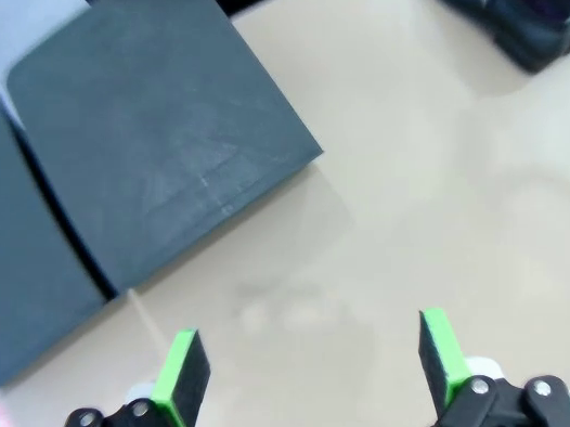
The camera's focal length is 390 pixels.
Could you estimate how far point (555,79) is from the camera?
Somewhere near 41.8 centimeters.

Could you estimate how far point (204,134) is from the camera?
Somewhere near 32.1 centimeters.

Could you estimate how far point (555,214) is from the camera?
Somewhere near 37.7 centimeters.

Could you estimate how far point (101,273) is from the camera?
Somewhere near 33.0 centimeters.

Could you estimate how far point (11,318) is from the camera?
Somewhere near 29.2 centimeters.

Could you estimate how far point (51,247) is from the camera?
Somewhere near 30.0 centimeters.

